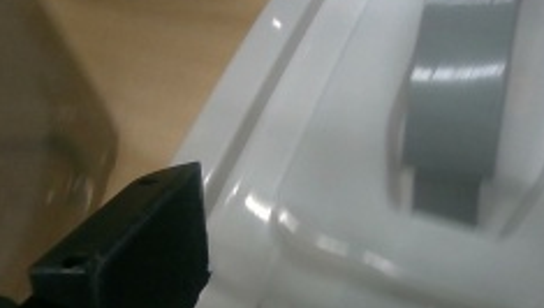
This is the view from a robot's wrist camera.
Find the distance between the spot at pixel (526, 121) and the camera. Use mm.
approximately 151 mm
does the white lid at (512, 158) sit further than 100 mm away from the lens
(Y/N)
Y
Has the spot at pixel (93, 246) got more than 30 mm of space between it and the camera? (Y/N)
Y
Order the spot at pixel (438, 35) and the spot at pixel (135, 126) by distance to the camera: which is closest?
the spot at pixel (438, 35)
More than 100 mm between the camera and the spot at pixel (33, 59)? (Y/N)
Y
